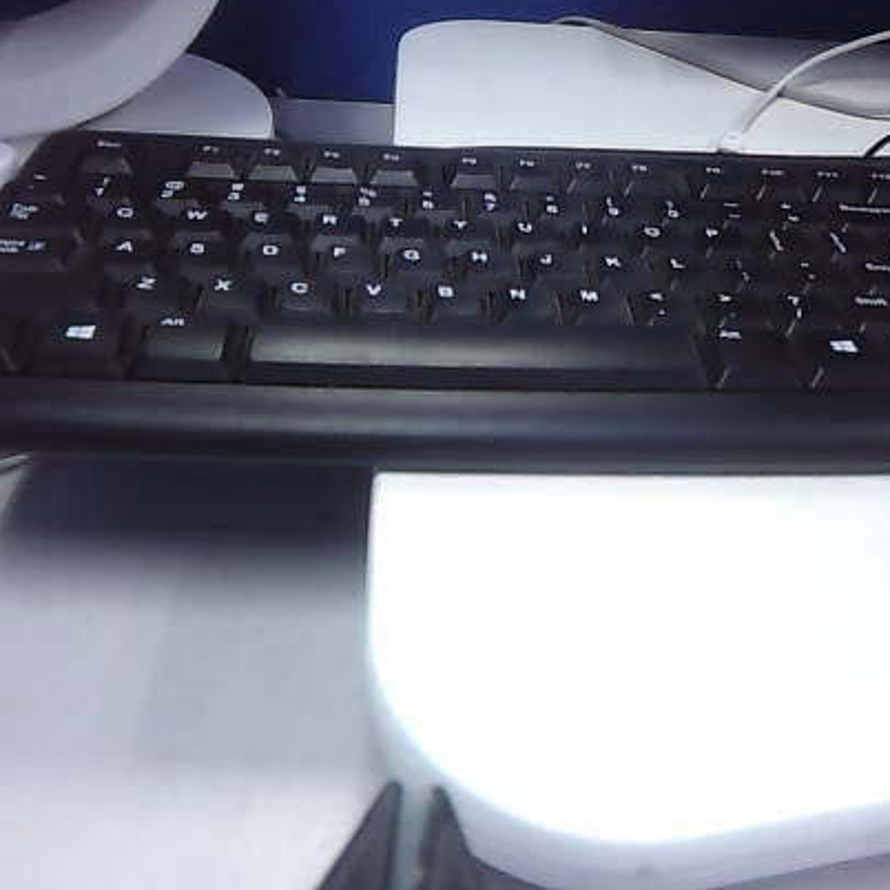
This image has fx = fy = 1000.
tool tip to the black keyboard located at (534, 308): 0.163 m
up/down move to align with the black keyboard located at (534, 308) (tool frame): down by 0.021 m
